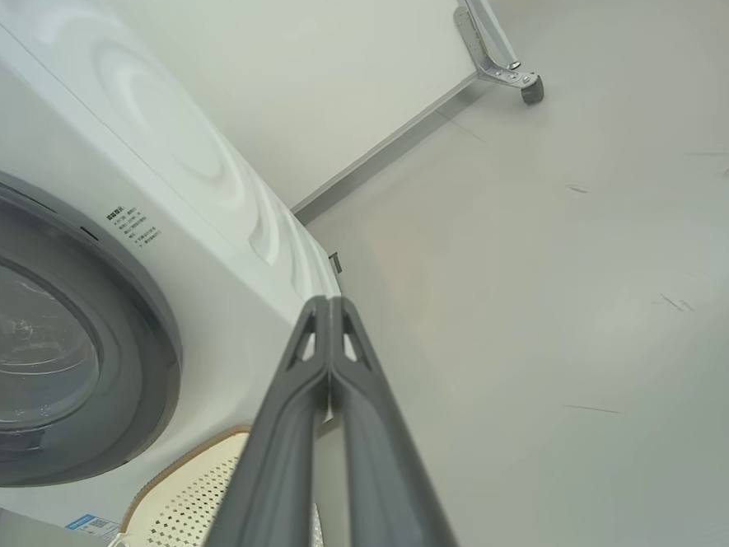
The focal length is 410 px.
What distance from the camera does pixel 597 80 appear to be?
87.7 centimetres

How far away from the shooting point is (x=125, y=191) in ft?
1.171

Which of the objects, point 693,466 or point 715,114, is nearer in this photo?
point 693,466

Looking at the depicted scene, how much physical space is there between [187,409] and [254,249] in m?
0.242

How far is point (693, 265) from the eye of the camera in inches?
21.34

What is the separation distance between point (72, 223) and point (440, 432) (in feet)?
1.672

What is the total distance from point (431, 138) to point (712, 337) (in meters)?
0.771

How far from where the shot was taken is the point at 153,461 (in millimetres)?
574

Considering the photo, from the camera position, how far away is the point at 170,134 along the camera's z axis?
49.8cm

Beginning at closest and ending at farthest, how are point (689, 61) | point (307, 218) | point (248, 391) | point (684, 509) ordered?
point (684, 509), point (248, 391), point (689, 61), point (307, 218)

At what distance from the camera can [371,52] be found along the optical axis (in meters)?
0.923

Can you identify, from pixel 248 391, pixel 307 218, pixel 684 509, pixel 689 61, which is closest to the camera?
pixel 684 509

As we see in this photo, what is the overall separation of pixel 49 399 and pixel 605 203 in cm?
83.4

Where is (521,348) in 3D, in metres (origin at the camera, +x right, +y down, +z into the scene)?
(0.214, 0.103, 0.588)

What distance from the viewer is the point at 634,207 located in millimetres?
641

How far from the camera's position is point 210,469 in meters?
0.590

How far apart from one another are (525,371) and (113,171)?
1.777 feet

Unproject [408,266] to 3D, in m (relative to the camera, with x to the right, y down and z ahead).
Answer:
(0.085, -0.014, 0.824)

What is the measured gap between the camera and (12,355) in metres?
0.415

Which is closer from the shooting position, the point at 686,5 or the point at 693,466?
the point at 693,466

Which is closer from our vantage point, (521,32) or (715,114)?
(715,114)

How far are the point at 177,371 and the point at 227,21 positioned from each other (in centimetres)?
71.9

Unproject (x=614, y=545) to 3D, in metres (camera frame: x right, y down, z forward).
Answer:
(0.238, 0.261, 0.409)
